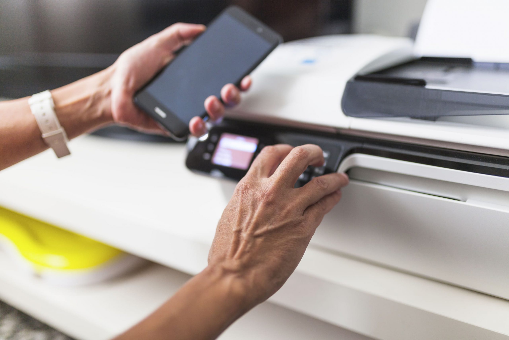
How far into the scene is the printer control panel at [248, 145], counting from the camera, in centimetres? 47.1 cm
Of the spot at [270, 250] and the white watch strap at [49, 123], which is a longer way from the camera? The white watch strap at [49, 123]
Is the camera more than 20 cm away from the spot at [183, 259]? Yes
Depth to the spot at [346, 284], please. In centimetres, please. 41.8 cm
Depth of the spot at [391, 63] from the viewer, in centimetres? 51.3 cm
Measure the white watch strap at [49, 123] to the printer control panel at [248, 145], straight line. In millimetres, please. 224 mm
